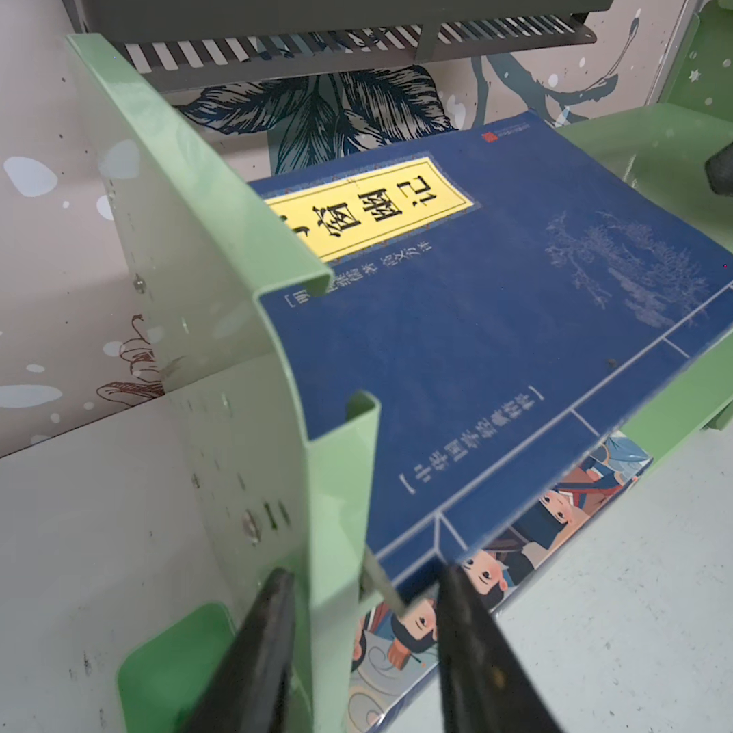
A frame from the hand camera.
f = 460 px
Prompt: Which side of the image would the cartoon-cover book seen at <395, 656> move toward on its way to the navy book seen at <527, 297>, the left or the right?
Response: right

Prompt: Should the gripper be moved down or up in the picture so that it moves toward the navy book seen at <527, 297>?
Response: up

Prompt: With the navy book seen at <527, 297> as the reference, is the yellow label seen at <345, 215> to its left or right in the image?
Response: left

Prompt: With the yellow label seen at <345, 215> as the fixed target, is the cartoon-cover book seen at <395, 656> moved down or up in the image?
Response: up

